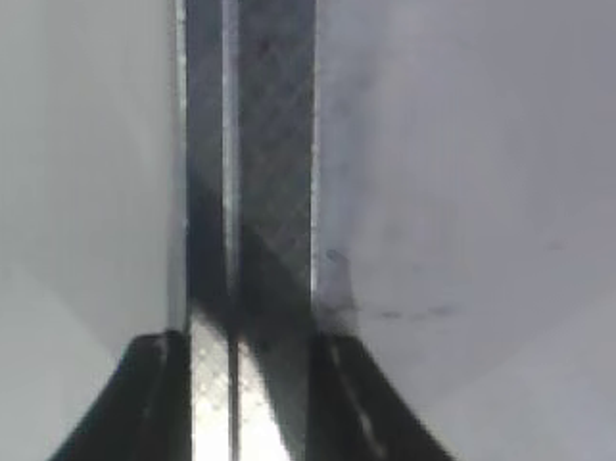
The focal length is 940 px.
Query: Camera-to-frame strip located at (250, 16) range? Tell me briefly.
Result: About 10.5 cm from the camera.
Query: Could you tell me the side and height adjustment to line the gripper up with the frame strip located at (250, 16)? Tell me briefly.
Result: Shift it 0.0 cm right and 5.0 cm up.
